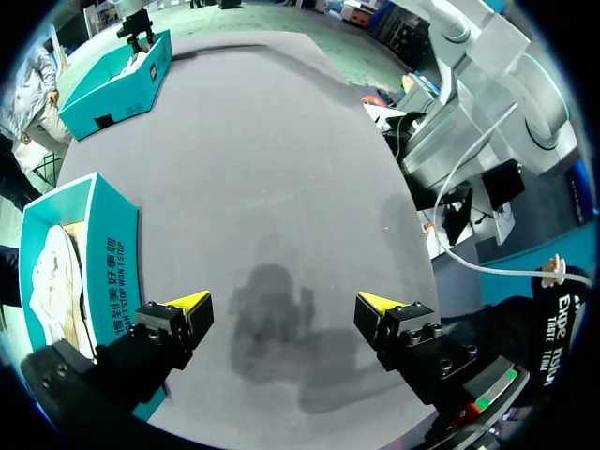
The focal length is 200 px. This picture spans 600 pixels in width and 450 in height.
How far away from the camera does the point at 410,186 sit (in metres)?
0.79

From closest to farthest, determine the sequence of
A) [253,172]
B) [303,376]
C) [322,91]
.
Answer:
[303,376]
[253,172]
[322,91]

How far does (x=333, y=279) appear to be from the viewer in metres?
0.34

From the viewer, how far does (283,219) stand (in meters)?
0.35

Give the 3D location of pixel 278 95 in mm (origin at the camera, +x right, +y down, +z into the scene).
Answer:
(-40, -349, 453)

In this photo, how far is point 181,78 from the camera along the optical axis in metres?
0.42

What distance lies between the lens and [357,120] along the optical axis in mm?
484

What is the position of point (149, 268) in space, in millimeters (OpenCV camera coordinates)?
(-250, 77, 273)

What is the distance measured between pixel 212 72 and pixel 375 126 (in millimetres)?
528

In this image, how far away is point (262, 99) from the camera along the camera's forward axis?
1.432ft

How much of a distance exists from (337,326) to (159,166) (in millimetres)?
465

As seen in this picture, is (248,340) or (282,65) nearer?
(248,340)

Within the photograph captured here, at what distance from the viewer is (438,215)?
0.76 metres

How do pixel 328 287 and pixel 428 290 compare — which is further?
pixel 428 290

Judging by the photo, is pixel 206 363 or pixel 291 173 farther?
pixel 291 173

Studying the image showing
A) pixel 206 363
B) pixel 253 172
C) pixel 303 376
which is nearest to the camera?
pixel 206 363

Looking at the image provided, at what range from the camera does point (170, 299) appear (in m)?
0.27

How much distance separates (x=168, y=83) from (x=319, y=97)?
471mm

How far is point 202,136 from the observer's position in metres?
0.37

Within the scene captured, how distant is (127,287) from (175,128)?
0.35 metres

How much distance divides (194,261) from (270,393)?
26.9 centimetres

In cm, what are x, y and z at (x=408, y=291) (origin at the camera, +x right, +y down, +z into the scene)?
(24.9, 14.5, 36.2)

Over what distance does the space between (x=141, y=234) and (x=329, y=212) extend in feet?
1.19
